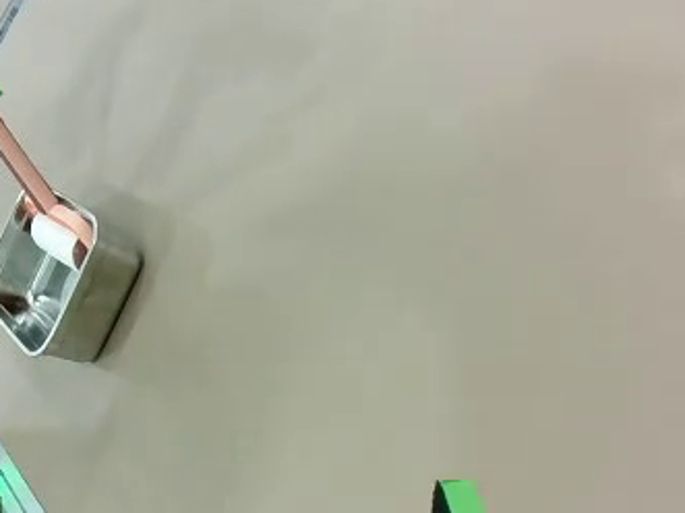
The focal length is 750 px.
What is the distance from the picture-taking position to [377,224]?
1.521ft

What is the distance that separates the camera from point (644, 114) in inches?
14.77

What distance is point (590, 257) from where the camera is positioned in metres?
0.368

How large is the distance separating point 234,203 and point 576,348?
29.2cm

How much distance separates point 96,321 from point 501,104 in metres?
0.354

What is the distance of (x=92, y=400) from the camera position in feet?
1.918

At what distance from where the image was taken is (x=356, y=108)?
51.2cm

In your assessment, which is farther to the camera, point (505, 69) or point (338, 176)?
point (338, 176)

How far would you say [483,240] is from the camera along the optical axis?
412mm

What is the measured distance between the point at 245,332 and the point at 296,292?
47 mm

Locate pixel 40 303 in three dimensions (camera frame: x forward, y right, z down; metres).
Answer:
(0.684, -0.290, 0.043)

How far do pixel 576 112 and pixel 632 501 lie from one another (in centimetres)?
20.9

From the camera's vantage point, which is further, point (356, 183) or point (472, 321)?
point (356, 183)

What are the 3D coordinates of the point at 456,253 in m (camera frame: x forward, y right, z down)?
(0.420, 0.064, -0.002)

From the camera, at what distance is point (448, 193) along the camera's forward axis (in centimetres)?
43.8

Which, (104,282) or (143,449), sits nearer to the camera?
(143,449)

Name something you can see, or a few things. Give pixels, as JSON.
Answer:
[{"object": "pan", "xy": [58, 280]}]

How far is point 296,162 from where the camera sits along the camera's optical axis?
531 mm
